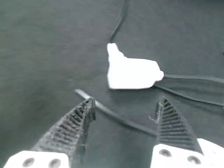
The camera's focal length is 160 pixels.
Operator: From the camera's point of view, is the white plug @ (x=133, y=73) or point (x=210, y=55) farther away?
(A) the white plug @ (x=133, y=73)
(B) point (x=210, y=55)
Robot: B
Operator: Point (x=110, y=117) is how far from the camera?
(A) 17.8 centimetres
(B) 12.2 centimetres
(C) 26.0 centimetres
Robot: A
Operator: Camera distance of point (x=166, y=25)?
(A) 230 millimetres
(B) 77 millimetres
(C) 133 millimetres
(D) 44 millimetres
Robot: A
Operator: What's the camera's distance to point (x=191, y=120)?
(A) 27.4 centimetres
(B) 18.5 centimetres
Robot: B
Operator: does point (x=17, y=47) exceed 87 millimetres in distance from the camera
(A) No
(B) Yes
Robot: B
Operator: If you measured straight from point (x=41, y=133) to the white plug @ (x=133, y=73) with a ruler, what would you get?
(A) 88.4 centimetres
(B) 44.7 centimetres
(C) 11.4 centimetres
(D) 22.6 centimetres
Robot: C
